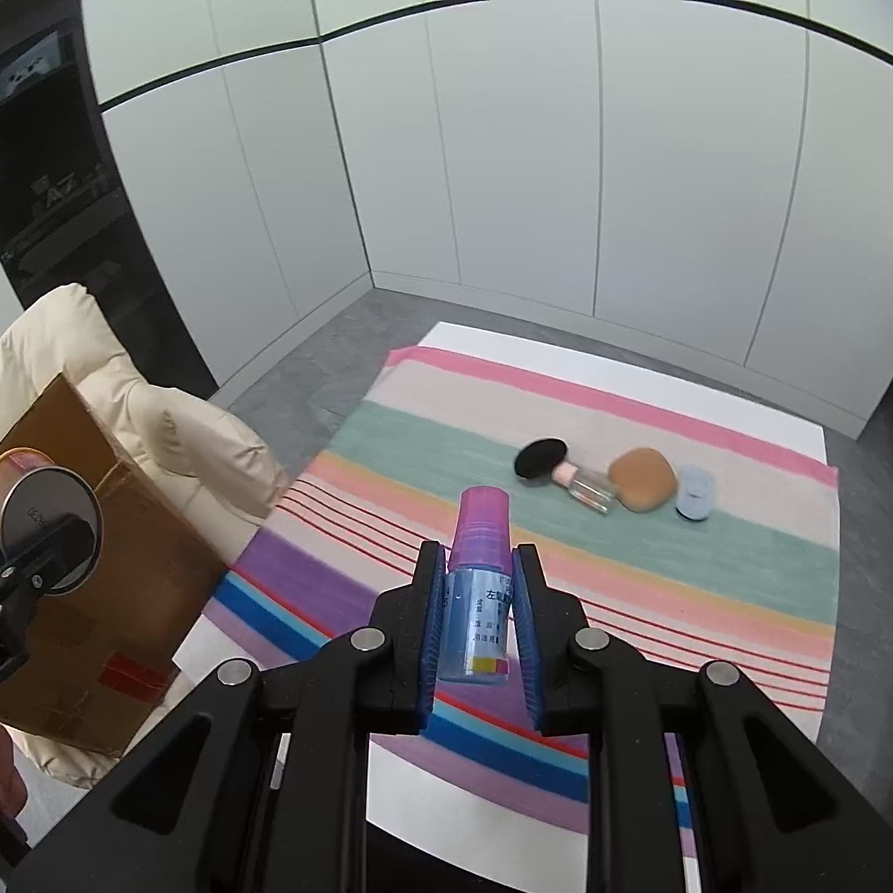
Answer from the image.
**If someone blew on the striped cloth @ (742, 584) from the side facing away from the middle of the photo, which way would it drift in the image, right or left? Return JSON.**
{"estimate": "left"}

**Swinging the camera left or right: which one points it more at the striped cloth @ (742, 584)? Return JSON.**
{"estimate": "right"}

